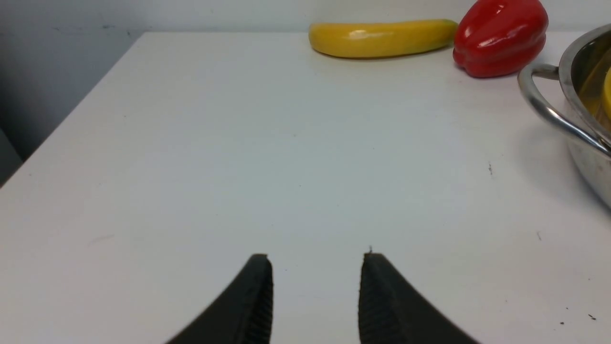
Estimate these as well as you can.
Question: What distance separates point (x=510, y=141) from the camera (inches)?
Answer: 14.5 inches.

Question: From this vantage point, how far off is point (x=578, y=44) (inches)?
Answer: 12.9 inches.

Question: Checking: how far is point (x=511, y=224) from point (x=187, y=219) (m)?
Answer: 0.227 metres.

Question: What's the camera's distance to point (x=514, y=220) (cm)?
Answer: 30.3 centimetres.

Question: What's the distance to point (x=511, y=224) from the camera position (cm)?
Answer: 30.0 centimetres.

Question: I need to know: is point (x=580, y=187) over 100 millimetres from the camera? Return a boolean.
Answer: True

